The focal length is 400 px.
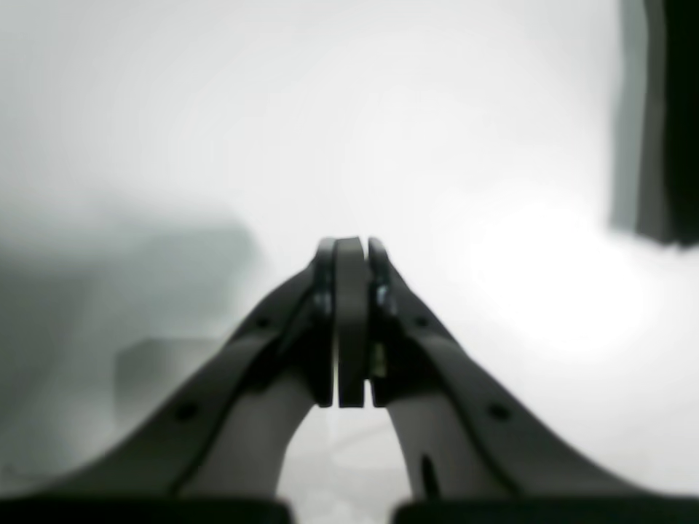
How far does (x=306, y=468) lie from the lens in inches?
6.56

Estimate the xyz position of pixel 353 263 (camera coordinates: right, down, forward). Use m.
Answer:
(0.001, 0.000, 0.099)

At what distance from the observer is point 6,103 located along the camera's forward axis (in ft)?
0.479

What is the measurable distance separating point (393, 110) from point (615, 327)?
0.411 feet

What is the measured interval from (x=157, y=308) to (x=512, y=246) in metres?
0.144

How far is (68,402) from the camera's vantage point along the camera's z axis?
161mm

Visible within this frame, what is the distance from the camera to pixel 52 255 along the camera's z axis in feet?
0.504

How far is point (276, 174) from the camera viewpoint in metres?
0.153

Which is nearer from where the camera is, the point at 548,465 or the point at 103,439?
the point at 548,465

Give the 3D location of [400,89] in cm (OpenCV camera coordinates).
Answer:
(1.9, -6.6, 15.1)

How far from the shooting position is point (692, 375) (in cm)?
16.4

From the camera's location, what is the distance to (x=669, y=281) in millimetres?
161

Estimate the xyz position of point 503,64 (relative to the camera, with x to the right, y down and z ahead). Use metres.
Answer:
(0.058, -0.075, 0.150)

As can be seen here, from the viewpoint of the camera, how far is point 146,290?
157 millimetres

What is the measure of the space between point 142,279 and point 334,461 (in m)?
0.109

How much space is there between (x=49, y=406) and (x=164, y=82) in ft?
0.458

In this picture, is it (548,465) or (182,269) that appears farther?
(182,269)

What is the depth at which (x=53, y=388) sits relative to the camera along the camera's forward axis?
0.160m

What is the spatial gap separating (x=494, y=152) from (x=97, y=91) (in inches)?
5.98

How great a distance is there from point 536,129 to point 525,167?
1.5 centimetres
